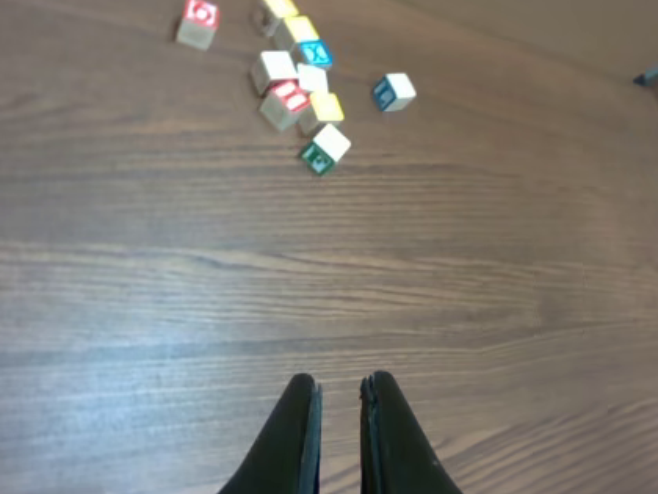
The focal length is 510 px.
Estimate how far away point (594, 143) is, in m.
0.780
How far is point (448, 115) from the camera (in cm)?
62.4
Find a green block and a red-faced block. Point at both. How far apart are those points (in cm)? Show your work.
Green block: pixel (317, 157), depth ≈ 46.7 cm
Red-faced block: pixel (285, 102), depth ≈ 45.8 cm
Gap across the image ≈ 5.6 cm
Depth gap = 46.7 - 45.8 = 0.9 cm
Total distance = √(gap across the image² + depth gap²) = √(5.6² + 0.9²) = 5.7 cm
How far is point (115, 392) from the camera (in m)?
0.321
